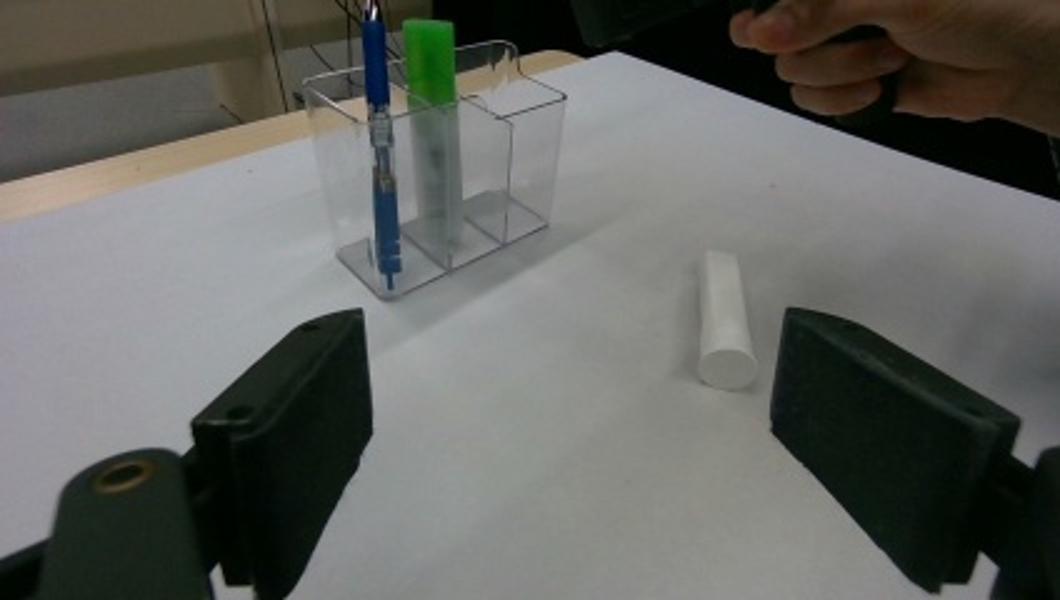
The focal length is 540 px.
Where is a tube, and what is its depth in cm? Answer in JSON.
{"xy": [726, 321], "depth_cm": 26.4}
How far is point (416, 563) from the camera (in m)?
0.189
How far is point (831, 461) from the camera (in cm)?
8.4
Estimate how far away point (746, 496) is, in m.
0.219
